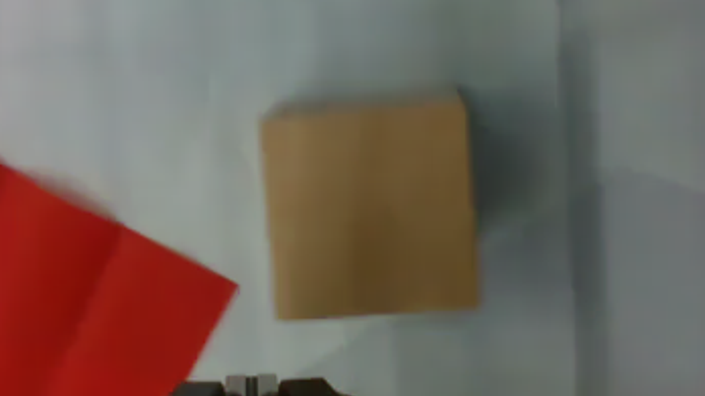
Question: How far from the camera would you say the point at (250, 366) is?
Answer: 31.6 cm.

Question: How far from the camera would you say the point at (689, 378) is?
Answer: 31.6 cm.

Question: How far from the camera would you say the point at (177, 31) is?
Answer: 29.8 cm.

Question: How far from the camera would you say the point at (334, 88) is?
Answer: 30.1 cm.

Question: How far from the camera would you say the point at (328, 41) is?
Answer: 29.9 cm.

